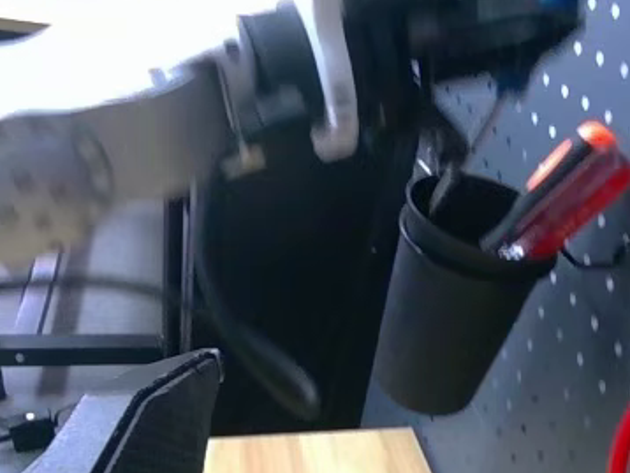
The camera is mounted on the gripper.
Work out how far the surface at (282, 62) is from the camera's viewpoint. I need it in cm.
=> Approximately 26.4 centimetres.
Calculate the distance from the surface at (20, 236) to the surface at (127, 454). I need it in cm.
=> Looks like 19.9 centimetres.
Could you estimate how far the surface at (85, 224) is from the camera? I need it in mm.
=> The surface at (85, 224) sits about 265 millimetres away.
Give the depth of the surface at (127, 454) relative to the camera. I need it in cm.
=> Maybe 7.5 centimetres.
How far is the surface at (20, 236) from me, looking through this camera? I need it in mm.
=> Around 255 millimetres.
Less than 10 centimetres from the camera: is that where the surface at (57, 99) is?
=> no
